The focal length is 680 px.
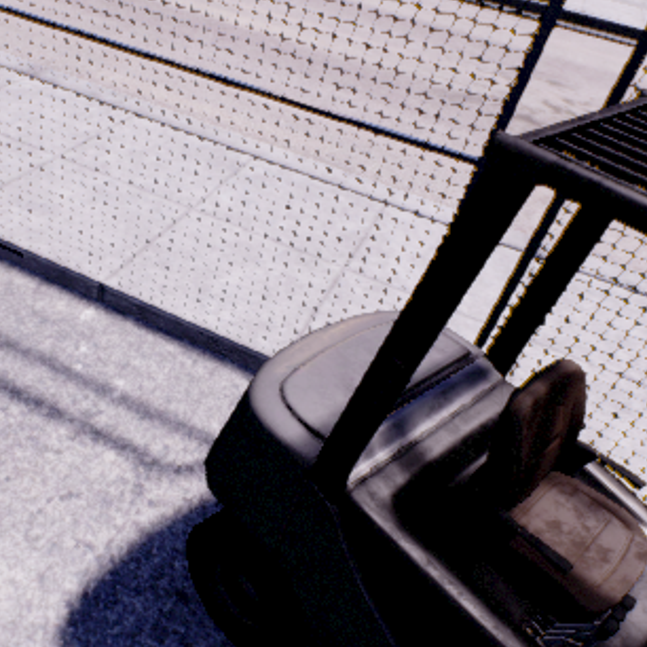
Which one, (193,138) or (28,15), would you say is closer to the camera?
(28,15)

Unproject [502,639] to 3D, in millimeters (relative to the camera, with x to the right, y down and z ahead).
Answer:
(454, 851, 1930)

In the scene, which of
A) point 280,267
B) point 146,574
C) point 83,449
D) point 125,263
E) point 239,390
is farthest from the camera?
point 280,267

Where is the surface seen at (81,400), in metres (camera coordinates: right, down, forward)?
(-1.33, 0.42, 3.49)

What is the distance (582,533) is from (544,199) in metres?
5.93

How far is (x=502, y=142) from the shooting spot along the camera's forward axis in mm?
1523

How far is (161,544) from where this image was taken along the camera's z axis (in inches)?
117

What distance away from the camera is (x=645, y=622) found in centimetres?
217

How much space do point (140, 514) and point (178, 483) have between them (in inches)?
10.7

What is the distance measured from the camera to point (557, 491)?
235 centimetres

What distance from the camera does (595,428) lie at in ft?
14.2

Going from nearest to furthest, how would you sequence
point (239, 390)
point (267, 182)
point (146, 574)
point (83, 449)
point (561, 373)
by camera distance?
point (561, 373), point (146, 574), point (83, 449), point (239, 390), point (267, 182)

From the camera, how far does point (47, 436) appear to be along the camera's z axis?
10.6 ft

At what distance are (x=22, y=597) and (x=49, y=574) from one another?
0.49 feet

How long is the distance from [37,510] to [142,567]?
561mm

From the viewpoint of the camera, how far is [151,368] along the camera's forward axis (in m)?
3.85

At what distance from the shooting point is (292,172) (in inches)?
240

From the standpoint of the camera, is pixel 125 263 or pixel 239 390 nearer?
pixel 239 390

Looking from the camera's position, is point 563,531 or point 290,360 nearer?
point 563,531

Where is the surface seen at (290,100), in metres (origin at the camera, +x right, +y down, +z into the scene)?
(-0.18, -1.04, 3.21)

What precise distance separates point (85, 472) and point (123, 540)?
42 centimetres

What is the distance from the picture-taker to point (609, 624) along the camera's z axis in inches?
69.8

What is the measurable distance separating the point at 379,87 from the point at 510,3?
7784mm
